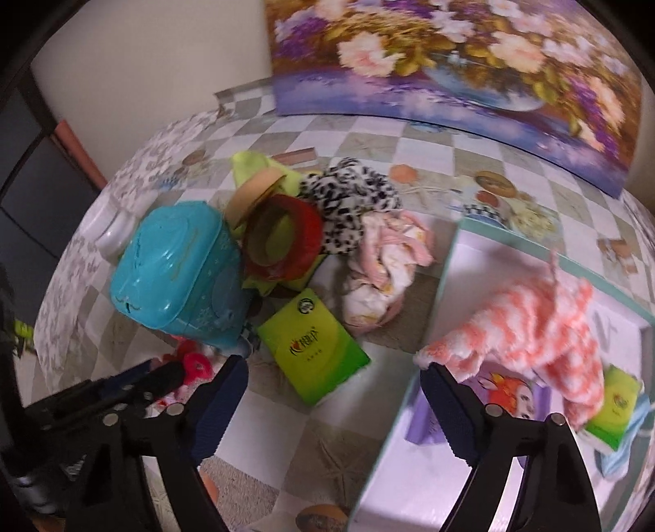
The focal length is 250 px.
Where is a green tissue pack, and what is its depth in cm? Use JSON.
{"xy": [313, 348], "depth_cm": 14.8}
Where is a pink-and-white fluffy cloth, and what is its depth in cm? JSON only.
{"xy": [545, 327], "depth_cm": 9.9}
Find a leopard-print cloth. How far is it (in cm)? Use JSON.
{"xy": [348, 197], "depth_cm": 14.1}
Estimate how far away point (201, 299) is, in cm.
12.9
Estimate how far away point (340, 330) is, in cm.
15.1
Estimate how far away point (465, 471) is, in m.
0.116
